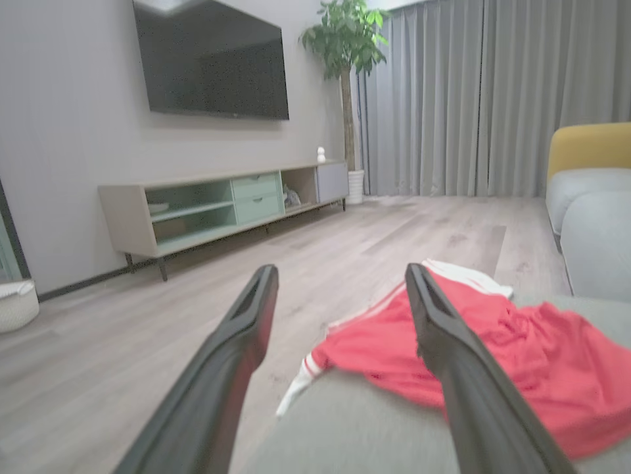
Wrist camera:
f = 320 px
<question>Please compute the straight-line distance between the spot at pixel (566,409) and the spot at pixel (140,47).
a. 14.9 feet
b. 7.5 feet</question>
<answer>b</answer>
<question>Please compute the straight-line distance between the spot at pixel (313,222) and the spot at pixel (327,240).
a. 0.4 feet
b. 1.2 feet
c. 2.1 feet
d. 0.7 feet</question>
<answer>c</answer>
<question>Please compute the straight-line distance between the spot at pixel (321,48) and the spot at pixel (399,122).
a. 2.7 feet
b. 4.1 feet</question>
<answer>b</answer>
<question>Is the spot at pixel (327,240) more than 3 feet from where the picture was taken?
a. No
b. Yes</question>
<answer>b</answer>
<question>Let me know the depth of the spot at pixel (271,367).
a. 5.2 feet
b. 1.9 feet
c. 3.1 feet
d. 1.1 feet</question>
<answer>c</answer>
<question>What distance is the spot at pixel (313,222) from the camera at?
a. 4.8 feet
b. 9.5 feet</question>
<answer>b</answer>
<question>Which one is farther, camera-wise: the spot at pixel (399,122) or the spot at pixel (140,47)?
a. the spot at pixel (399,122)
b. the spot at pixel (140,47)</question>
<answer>a</answer>
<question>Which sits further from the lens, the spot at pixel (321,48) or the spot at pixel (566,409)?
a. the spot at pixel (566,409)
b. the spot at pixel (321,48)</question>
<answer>b</answer>
